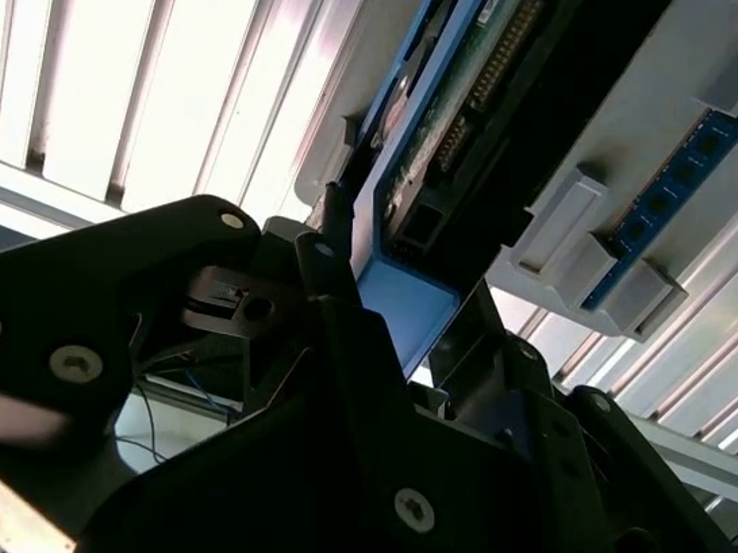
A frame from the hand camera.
Guess how far the disk at pixel column 466, row 102 is from the lens.
The range from the camera to the disk at pixel column 466, row 102 is 10.2 centimeters.
Compute the depth of the spot at column 446, row 183 in camera coordinates.
Looking through the camera, the spot at column 446, row 183 is about 10.7 centimeters away.
Using depth, how far is the spot at column 657, row 157 from the disk at pixel column 466, row 102?
The disk at pixel column 466, row 102 lies at a distance from the spot at column 657, row 157 of about 19.5 centimeters.
Quick one: depth of the spot at column 16, row 221?
In camera coordinates, the spot at column 16, row 221 has a depth of 27.4 centimeters.
How far away does the spot at column 246, row 153 sit from the point where this was shot?
The image puts the spot at column 246, row 153 at a depth of 25.8 centimeters.
Please report the distance between the lens and the spot at column 480, row 11.
The range from the camera to the spot at column 480, row 11 is 11.9 centimeters.
Camera distance of the spot at column 657, row 157?
The spot at column 657, row 157 appears at a camera distance of 25.5 centimeters.
What is the distance between the camera and the spot at column 207, row 95?
Measured from the camera, the spot at column 207, row 95 is 24.4 centimeters away.
